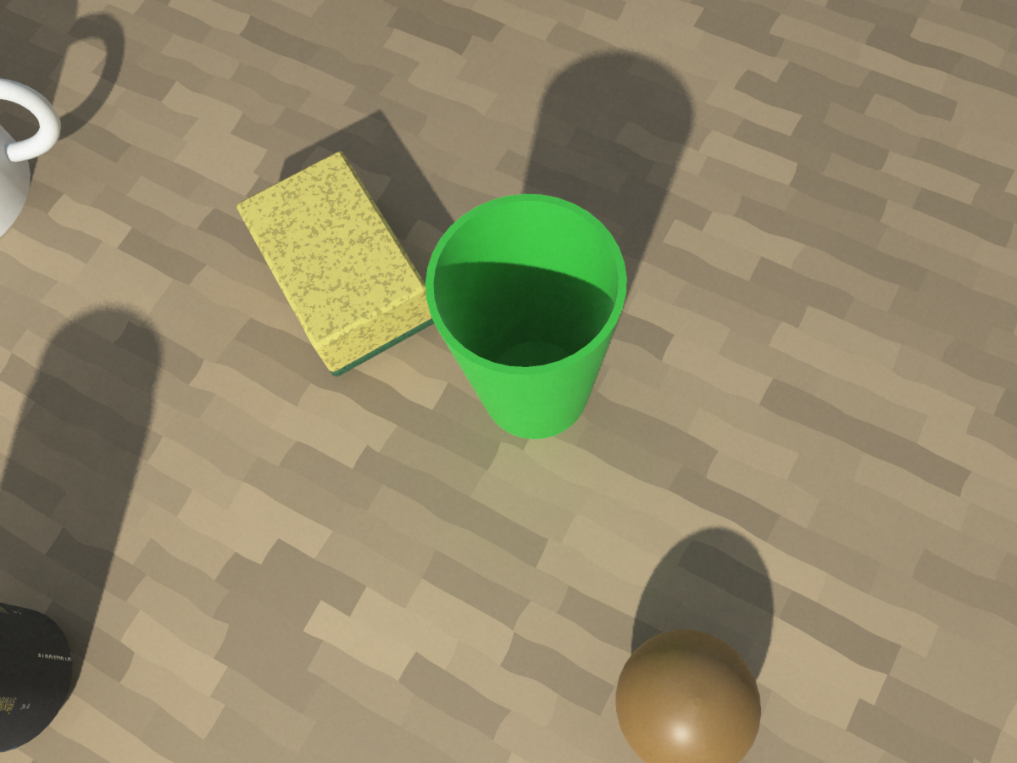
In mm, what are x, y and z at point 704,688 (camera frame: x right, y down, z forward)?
(73, 114, 340)

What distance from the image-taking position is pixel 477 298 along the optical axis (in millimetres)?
394

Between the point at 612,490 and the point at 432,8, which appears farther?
the point at 432,8

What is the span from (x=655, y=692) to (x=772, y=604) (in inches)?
3.43

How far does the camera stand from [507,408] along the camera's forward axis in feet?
1.253

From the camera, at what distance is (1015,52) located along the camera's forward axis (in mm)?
497

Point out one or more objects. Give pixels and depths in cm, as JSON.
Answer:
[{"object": "sponge", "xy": [337, 263], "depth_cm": 43.2}, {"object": "cup", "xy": [528, 307], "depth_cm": 42.1}]

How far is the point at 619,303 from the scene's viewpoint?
13.11 inches

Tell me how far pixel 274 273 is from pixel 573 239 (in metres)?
0.154

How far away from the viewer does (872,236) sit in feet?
1.520

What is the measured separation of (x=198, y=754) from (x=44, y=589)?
10.8 centimetres

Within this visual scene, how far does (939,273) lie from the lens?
454mm

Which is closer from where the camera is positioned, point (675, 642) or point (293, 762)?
point (675, 642)

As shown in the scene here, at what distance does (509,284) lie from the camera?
40.1cm

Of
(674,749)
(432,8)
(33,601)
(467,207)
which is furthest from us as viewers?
(432,8)

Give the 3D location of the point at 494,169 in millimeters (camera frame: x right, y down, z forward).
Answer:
(-7, -113, 491)

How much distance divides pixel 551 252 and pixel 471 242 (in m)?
0.037

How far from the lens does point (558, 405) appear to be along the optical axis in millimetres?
379
